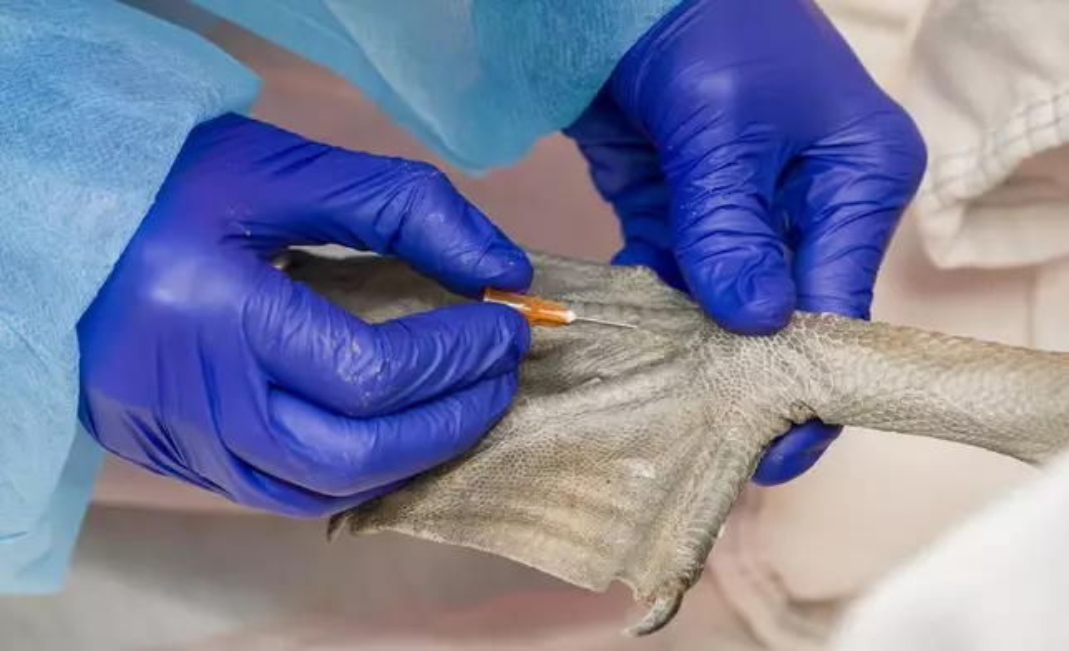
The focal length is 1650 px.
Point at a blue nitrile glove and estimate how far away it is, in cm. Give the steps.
Location: (281, 341)
Endpoints: (82, 341), (517, 314)
Size in pixels = √((517 - 82)² + (341 - 314)²) = 436 px
Actual size ≈ 10.7 cm
Depth = focal length · actual size / size in pixels = 1650 · 10.7 / 436 = 40.5 cm
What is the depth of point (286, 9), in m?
0.513
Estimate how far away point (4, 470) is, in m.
0.428
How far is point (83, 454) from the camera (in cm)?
49.1
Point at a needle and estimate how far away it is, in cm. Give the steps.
Location: (543, 309)
Endpoints: (483, 296), (636, 326)
Size in pixels = √((636 - 483)² + (326 - 296)²) = 156 px
Actual size ≈ 4.1 cm
Depth = focal length · actual size / size in pixels = 1650 · 4.1 / 156 = 43.4 cm
